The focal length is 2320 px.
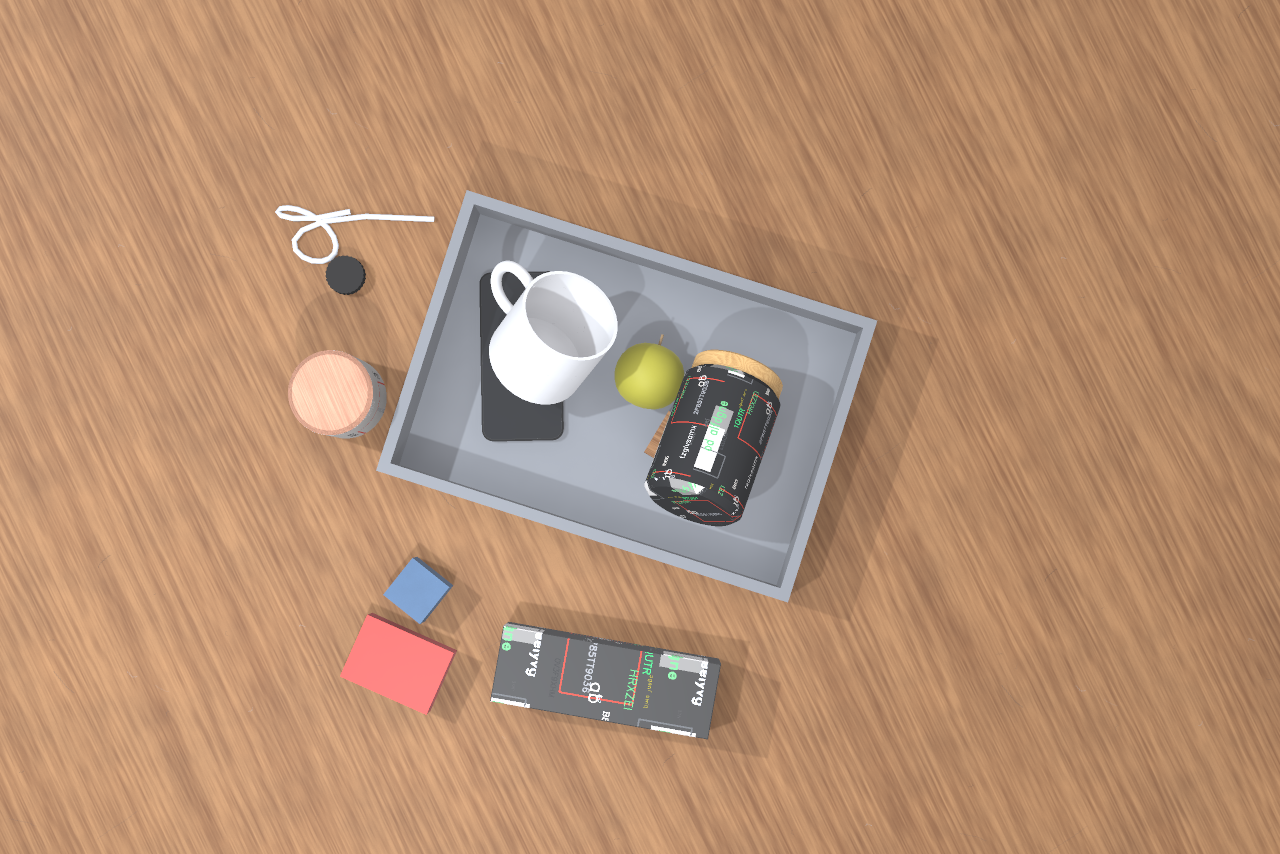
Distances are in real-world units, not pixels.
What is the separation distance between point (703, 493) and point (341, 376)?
329 mm

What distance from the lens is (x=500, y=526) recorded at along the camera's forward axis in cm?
211.7

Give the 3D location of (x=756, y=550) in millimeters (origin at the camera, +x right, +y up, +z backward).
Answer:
(106, -112, -2111)

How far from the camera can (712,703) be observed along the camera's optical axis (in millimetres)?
2036

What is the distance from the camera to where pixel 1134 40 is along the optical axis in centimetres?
212.6

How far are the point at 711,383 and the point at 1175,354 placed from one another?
43.7 cm

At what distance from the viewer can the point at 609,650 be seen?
2039 mm

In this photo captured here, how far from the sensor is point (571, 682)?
6.686ft

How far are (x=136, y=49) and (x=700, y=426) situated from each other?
633mm

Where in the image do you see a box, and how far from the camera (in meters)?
(606, 680), 2.038 meters

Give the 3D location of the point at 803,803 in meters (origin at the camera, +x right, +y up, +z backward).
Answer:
(0.148, -0.341, -2.106)

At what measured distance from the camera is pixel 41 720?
6.937ft

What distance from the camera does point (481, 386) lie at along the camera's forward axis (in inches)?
83.11

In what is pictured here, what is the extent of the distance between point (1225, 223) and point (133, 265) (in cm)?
99.9

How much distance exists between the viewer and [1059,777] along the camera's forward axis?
2.105 metres
